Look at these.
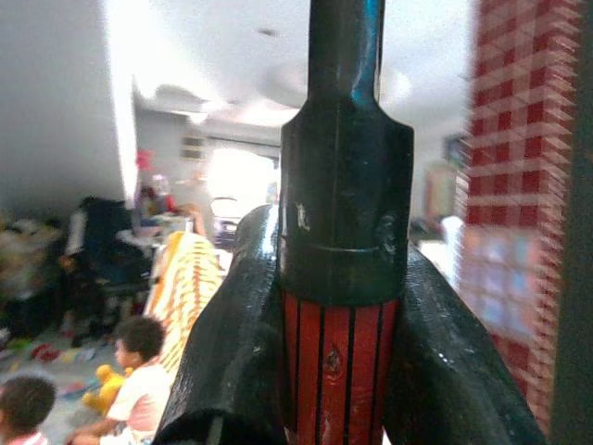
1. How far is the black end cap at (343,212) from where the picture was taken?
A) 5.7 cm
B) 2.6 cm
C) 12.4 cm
A
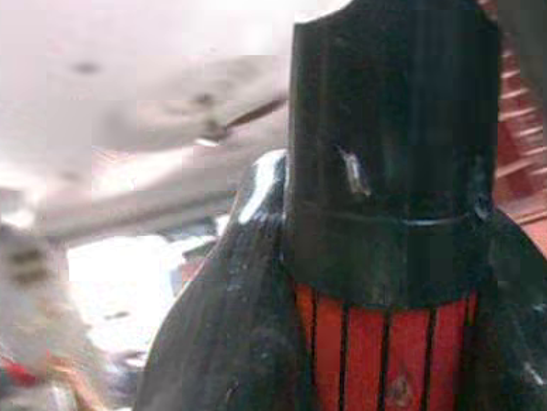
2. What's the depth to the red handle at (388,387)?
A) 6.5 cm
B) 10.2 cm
A
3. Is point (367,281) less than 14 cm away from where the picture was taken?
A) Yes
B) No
A
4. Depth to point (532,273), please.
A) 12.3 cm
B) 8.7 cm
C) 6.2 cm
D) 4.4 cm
C
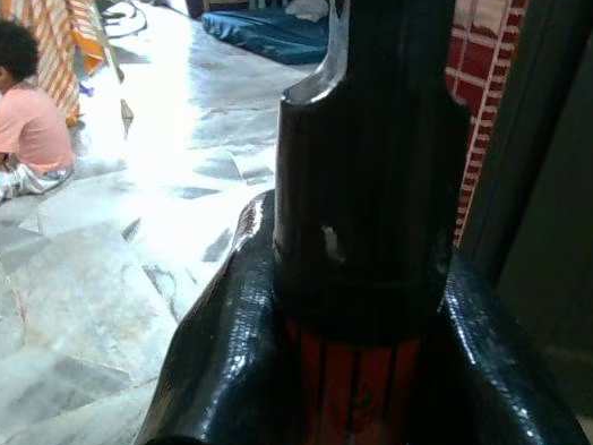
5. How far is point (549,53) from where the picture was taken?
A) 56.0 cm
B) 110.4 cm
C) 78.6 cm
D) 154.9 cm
A
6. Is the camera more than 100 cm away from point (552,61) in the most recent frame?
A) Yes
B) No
B
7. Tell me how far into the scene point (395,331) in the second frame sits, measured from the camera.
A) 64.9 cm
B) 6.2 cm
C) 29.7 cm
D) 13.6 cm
B
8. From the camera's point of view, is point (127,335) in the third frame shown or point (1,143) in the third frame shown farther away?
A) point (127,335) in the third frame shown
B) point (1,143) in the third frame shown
B
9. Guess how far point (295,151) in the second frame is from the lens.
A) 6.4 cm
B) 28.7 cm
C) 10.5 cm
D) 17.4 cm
A
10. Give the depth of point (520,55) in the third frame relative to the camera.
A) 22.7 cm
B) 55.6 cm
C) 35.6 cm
B
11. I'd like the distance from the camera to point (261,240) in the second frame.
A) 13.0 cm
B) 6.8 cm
B
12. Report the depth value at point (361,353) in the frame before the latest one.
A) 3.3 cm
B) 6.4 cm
B
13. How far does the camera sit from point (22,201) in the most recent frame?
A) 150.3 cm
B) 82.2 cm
A
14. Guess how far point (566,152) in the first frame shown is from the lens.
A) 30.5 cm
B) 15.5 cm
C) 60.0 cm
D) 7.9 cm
C
